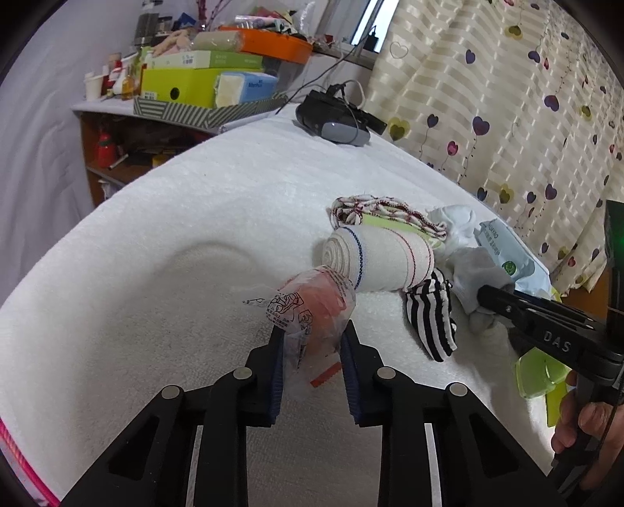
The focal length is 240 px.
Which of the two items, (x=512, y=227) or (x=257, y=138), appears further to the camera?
(x=512, y=227)

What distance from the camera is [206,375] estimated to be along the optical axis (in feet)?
0.341

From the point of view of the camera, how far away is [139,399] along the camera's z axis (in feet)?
0.268

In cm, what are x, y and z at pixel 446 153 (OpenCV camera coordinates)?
(43.1, -35.6, 62.2)

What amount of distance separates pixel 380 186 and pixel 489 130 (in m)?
0.602

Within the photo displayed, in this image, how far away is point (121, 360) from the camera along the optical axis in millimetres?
90

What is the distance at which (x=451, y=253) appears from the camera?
21.6cm

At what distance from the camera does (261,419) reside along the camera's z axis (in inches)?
2.54

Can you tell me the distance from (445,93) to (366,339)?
731 mm

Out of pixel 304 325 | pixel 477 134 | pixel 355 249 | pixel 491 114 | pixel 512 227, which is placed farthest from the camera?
pixel 512 227

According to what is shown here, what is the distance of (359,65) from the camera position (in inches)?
22.43

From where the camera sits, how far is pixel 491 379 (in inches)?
6.08

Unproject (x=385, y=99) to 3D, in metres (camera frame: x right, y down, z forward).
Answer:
(0.202, -0.450, 0.518)

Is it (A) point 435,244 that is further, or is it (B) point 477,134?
(B) point 477,134

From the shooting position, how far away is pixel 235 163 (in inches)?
9.57

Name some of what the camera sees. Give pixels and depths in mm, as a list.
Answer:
- black-and-white striped sock (430,319): 151 mm
- white towel-covered table (175,242): 150 mm
- grey sock (473,273): 177 mm

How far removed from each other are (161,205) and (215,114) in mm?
242

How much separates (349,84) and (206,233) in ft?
2.408
